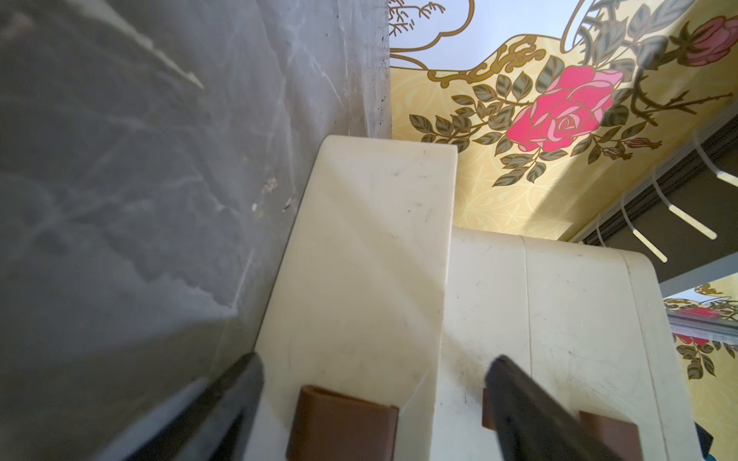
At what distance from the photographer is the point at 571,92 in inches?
12.67

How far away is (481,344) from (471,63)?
11.81 inches

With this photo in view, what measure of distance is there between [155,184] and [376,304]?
83mm

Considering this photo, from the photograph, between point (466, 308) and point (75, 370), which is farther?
point (466, 308)

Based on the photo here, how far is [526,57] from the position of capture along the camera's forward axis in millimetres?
302

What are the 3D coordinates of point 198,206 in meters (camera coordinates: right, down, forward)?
(-0.049, -0.004, 0.074)

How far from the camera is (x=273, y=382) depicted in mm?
103

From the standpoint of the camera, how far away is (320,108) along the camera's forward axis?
14.3cm

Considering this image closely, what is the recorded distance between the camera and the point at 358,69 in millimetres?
197

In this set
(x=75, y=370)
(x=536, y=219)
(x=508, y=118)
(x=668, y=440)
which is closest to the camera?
(x=75, y=370)

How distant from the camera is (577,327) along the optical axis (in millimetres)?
194

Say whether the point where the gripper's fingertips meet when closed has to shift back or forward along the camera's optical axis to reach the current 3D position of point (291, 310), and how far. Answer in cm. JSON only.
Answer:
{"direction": "forward", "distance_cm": 1.8}

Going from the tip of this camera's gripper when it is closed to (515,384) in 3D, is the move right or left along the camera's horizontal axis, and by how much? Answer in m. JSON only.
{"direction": "right", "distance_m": 0.047}

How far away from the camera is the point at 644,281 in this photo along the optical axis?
203 mm

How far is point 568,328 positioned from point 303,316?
200 millimetres

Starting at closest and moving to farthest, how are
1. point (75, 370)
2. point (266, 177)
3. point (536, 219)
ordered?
point (75, 370) → point (266, 177) → point (536, 219)

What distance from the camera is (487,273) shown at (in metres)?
0.22

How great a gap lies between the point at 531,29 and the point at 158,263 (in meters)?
0.37

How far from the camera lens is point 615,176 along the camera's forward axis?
0.41 m

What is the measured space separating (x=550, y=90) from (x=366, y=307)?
14.50 inches

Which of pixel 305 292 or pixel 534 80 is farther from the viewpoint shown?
pixel 534 80

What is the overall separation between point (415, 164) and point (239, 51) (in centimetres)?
8.8

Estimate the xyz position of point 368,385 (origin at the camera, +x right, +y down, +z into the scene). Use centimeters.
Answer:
(-0.1, 5.8, 9.8)

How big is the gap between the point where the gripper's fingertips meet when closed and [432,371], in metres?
0.02

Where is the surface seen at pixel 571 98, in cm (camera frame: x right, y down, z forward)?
(25.6, -14.9, 32.8)

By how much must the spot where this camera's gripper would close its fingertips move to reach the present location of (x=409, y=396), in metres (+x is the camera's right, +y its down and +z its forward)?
(0.014, 0.010, 0.000)

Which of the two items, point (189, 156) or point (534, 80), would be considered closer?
point (189, 156)
